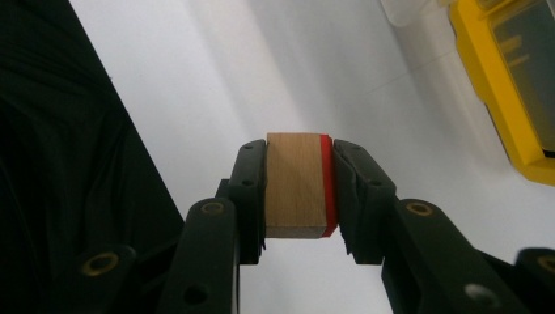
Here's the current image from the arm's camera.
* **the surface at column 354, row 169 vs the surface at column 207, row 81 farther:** surface at column 207, row 81
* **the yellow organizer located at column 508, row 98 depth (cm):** 22.0
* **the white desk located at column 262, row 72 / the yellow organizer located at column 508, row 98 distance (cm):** 20.1
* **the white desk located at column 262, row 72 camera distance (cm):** 26.0
